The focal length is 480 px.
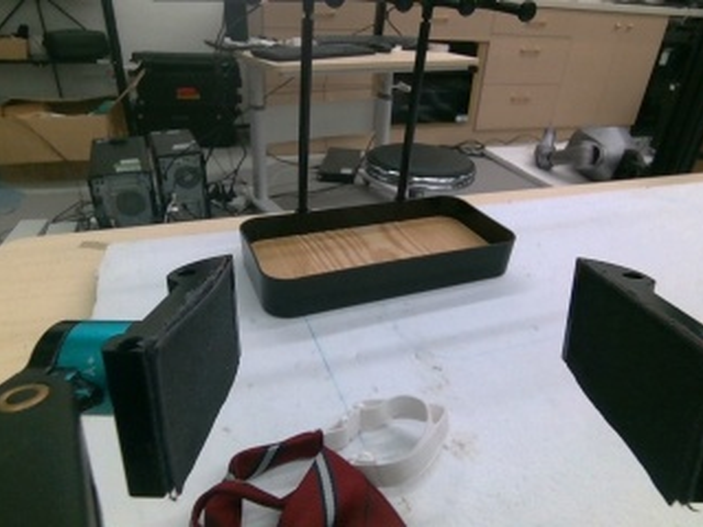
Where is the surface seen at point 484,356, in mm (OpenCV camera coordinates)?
(82, 57, 291)

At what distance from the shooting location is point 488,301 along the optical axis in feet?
1.13

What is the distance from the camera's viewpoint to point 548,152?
250.4cm

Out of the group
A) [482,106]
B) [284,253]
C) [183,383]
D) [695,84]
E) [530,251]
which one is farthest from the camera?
[482,106]

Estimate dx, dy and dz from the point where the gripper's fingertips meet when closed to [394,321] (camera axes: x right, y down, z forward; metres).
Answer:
(0.018, 0.031, 0.205)

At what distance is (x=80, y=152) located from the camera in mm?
2125

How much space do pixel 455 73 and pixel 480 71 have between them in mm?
146

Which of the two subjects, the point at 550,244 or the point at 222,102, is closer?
the point at 550,244

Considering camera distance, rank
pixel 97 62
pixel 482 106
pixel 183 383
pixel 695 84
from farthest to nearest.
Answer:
1. pixel 482 106
2. pixel 97 62
3. pixel 695 84
4. pixel 183 383

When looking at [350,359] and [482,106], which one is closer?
[350,359]

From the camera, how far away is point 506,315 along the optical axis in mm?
330

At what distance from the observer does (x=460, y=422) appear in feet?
0.81

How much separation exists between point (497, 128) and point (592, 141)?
75.0 centimetres

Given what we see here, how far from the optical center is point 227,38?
5.366 ft

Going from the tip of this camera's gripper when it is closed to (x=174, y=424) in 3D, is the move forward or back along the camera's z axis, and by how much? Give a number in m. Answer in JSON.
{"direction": "back", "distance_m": 0.044}

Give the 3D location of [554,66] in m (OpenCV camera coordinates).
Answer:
(1.238, -1.197, 2.875)

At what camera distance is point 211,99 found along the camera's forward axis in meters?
2.58

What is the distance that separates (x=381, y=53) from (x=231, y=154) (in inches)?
52.10

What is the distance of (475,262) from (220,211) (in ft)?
5.59

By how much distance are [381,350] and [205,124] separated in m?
2.62

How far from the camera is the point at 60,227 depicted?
4.825 ft

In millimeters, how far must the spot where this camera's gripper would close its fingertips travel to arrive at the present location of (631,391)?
52

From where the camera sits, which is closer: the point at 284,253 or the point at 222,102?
the point at 284,253

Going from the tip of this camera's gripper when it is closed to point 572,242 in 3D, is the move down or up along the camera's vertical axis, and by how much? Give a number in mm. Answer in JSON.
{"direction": "up", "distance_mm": 26}

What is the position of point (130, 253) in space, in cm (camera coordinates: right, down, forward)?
(-18.1, -0.8, 39.3)

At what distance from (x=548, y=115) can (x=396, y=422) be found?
3.23 metres

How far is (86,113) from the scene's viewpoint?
2.27 meters
